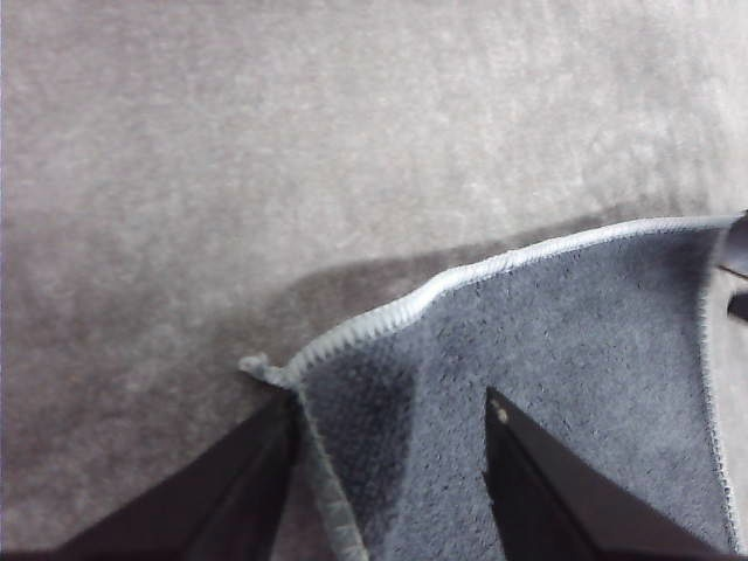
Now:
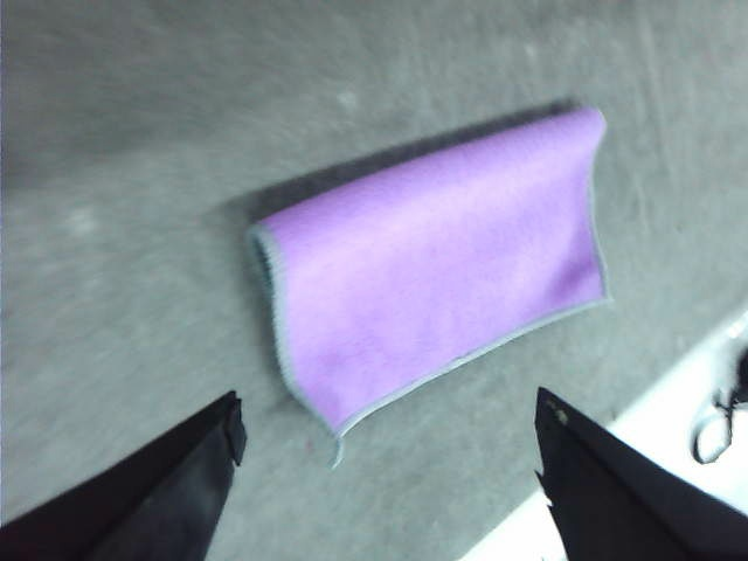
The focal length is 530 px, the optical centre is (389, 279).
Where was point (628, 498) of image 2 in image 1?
on the gripper
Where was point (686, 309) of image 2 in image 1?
out of view
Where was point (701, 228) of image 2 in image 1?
out of view
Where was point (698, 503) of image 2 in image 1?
on the gripper
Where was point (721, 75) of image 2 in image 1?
out of view
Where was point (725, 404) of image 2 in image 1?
out of view
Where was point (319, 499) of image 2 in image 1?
out of view
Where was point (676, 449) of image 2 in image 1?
out of view
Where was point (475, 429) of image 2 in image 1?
out of view
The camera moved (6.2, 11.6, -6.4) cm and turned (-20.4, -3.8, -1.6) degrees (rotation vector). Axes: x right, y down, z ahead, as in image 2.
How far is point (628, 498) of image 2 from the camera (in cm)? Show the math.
In image 1: it moves with the camera, so can't triangulate
Estimated depth ≈ 8.3 cm
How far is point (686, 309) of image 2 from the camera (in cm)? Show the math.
In image 1: out of view, so can't triangulate
Estimated depth ≈ 47.0 cm
